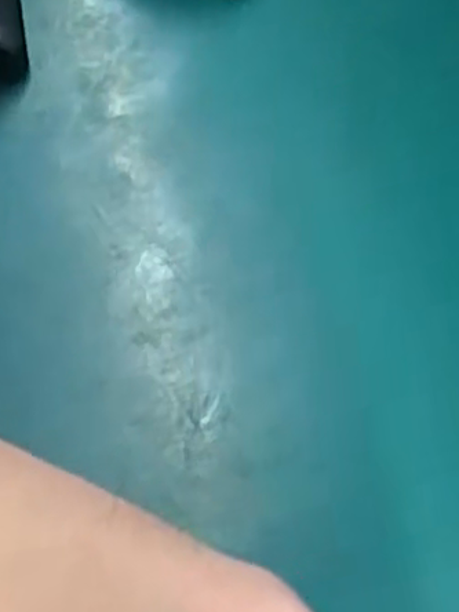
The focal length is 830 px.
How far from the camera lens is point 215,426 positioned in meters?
0.18

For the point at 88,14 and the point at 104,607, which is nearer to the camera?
the point at 104,607

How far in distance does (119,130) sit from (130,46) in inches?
0.93

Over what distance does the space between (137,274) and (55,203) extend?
27 millimetres

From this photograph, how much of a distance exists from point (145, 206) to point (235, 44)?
52 millimetres

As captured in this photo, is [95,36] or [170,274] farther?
[95,36]

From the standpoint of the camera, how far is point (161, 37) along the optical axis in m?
0.21

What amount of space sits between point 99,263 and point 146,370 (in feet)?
0.09

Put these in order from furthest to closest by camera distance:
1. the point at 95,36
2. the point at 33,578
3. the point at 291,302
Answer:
the point at 95,36 → the point at 291,302 → the point at 33,578

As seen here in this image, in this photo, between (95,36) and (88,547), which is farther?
(95,36)

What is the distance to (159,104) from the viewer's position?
0.20 meters

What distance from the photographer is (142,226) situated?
19.2 centimetres

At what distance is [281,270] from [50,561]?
4.06 inches

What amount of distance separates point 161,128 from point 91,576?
0.13m

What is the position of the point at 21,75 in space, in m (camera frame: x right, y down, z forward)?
(-0.051, -0.057, 0.203)

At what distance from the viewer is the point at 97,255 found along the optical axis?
0.19 m

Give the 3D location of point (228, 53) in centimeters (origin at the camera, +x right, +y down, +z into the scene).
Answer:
(0.0, -6.5, 21.2)

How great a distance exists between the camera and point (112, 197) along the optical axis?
19.5 cm

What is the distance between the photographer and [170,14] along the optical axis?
0.21m

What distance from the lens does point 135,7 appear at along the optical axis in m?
0.21

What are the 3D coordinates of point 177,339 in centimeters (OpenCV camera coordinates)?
(-1.1, 0.7, 18.3)

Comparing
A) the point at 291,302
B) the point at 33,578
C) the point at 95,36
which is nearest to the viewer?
the point at 33,578

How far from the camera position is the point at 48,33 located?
0.21m
